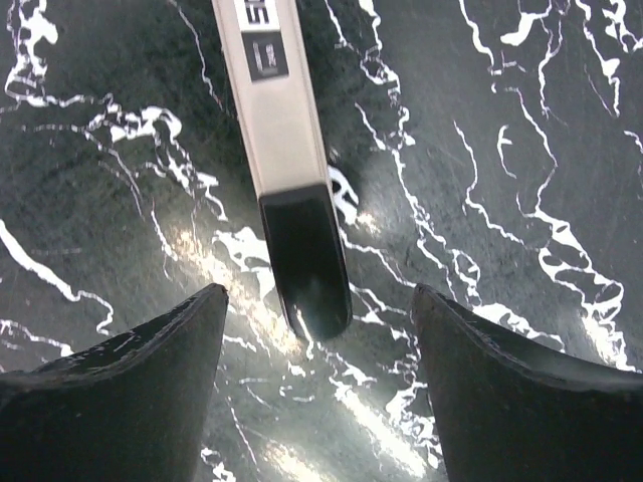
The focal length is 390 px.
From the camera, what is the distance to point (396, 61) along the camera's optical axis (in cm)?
17.6

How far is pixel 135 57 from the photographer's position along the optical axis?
0.164 meters

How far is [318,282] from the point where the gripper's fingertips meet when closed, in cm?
0.7

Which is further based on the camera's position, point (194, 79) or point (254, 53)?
point (194, 79)

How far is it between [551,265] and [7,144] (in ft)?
0.932

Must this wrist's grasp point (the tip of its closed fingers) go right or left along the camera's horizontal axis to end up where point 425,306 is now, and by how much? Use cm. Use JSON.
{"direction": "right", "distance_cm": 3.5}

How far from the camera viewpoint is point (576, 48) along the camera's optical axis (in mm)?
182

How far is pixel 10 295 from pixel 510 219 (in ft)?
0.873

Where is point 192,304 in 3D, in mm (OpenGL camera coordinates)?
(-41, -18, -121)

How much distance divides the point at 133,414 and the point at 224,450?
8.32 inches

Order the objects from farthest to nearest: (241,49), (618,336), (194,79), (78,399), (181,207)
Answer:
(618,336)
(181,207)
(194,79)
(241,49)
(78,399)

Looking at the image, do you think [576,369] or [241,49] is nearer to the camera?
[576,369]

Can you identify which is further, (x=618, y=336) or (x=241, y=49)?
(x=618, y=336)

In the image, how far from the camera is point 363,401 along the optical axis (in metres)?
0.255

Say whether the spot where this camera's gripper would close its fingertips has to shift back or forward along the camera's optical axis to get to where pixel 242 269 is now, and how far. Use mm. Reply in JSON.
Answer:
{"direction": "forward", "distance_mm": 59}

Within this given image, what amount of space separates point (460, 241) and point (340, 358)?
9.9 centimetres

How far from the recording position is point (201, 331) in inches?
4.71

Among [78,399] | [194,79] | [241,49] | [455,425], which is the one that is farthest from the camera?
[194,79]

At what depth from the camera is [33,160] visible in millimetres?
175

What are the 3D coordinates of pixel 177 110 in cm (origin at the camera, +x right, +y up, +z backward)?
(-6.6, 6.0, -17.4)

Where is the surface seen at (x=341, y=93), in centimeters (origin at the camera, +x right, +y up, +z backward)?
(0.7, 6.9, -17.9)

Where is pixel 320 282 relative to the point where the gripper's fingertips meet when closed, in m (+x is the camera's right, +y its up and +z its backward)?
(0.000, 0.005, -0.006)

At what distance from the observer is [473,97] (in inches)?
7.31

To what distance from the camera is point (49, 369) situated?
0.249 feet

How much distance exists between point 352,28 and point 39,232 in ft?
0.573

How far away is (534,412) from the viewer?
0.065 metres

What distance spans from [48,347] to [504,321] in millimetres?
265
